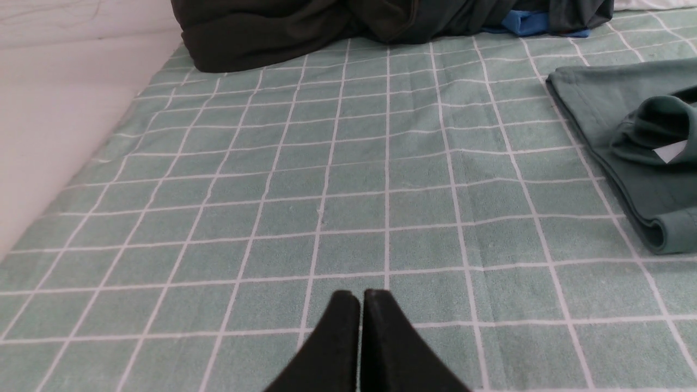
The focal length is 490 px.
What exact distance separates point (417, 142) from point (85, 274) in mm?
266

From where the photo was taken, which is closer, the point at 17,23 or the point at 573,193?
the point at 573,193

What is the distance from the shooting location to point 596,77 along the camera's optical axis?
43.2 centimetres

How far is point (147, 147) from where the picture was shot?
0.461 m

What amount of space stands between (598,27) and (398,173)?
1.048ft

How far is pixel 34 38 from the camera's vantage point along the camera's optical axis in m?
0.806

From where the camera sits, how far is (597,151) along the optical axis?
0.353 meters

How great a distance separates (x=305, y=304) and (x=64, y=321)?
0.501ft

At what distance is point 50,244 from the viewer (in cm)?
37.0

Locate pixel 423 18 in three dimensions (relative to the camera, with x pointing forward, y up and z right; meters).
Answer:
(0.538, 0.201, 0.078)

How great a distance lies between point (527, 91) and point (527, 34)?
0.123 meters

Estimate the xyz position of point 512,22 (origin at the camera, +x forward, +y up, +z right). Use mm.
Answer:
(534, 195, 174)

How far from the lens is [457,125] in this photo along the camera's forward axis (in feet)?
1.378

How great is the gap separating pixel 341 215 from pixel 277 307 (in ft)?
0.281

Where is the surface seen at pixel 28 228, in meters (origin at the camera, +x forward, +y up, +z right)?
(0.390, -0.021, -0.255)

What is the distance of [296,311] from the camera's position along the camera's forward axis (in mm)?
289

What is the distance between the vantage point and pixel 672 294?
0.262 metres

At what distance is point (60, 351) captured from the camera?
0.290 metres

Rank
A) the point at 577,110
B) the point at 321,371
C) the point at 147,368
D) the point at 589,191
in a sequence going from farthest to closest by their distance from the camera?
1. the point at 577,110
2. the point at 589,191
3. the point at 147,368
4. the point at 321,371

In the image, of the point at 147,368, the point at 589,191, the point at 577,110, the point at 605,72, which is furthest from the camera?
the point at 605,72

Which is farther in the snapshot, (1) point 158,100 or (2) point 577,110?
(1) point 158,100

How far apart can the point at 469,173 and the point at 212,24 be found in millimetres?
362

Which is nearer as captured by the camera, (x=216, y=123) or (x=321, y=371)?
(x=321, y=371)
